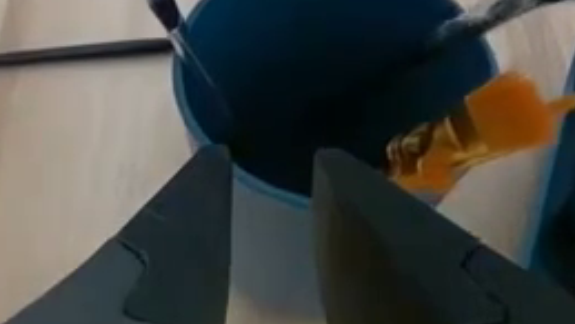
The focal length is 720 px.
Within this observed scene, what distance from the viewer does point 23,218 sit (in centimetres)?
29.1

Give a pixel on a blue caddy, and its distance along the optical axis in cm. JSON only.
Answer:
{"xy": [571, 154], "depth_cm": 28.9}

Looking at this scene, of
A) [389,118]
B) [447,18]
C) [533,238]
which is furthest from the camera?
[533,238]

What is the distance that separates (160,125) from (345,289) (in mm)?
239

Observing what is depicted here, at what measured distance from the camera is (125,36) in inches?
13.58

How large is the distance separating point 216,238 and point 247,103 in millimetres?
165

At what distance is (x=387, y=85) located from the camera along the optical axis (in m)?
0.23

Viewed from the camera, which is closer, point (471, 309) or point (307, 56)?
point (471, 309)

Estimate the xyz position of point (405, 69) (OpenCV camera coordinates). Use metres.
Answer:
(0.035, -0.028, 0.222)

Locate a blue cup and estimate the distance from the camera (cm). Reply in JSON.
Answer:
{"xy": [320, 123], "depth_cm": 25.6}

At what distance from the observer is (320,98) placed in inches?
9.81

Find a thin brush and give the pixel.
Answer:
[500, 12]

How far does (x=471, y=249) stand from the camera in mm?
76

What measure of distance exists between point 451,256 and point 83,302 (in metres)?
0.04

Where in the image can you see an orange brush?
[476,134]

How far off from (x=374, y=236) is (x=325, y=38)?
156mm

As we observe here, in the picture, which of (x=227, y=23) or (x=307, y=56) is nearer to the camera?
(x=227, y=23)

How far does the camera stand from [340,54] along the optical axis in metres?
0.23

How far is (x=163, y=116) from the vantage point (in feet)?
1.06

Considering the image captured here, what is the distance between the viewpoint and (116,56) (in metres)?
0.34

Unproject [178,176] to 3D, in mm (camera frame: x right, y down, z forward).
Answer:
(-14, 2, 93)
